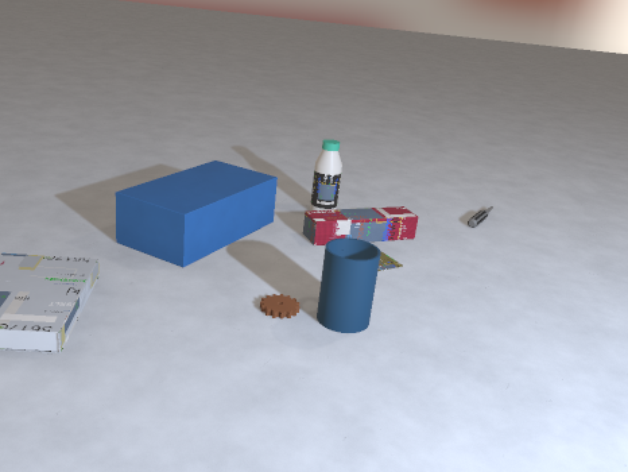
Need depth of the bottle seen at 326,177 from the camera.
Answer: about 113.3 centimetres
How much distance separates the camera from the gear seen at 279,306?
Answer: about 82.1 centimetres
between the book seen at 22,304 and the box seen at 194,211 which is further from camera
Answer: the box
